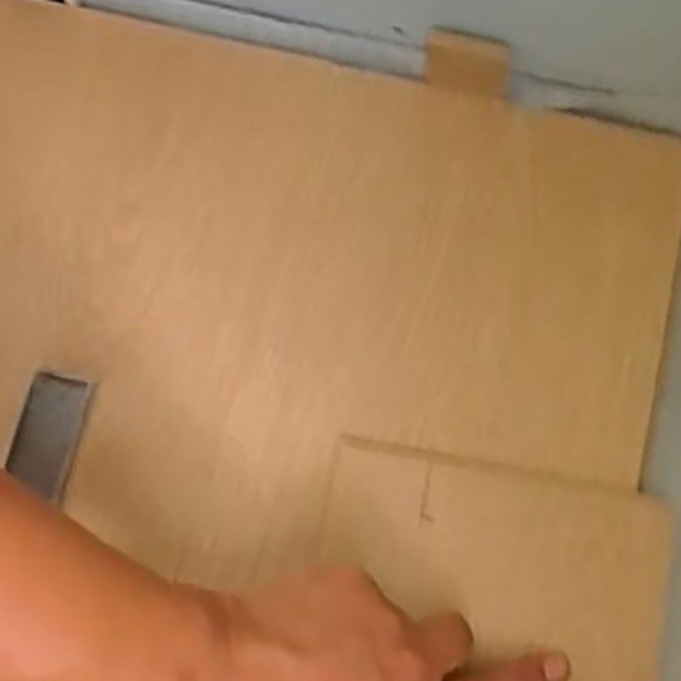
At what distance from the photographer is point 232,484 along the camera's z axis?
1.515 ft

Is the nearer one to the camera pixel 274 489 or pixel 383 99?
pixel 274 489

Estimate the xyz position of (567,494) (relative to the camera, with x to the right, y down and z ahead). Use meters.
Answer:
(0.104, 0.071, 0.440)

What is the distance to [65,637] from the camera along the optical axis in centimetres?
31.4

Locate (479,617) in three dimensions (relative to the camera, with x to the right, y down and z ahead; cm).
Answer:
(6.2, 12.3, 42.8)

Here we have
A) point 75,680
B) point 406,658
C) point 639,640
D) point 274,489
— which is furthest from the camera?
point 274,489

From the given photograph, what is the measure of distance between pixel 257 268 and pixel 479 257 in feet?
0.371

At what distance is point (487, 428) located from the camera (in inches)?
18.44

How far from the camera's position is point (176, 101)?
53.1 cm

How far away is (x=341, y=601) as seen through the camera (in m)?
0.369

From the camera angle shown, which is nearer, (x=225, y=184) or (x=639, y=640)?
(x=639, y=640)

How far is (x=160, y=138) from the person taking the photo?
0.524 m

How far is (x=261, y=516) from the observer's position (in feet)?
1.495

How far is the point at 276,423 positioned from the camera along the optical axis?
0.472 meters

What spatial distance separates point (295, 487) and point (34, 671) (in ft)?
0.560

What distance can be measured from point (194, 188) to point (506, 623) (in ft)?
0.875

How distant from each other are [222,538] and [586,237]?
23.5 centimetres

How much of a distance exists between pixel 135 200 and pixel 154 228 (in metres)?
0.018

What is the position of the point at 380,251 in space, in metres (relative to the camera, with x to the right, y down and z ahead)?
(0.021, -0.046, 0.499)

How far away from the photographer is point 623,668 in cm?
41.6

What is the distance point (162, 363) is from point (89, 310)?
0.047 m

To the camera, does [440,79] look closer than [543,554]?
No

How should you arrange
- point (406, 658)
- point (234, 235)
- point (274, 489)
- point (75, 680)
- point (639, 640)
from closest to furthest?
point (75, 680)
point (406, 658)
point (639, 640)
point (274, 489)
point (234, 235)
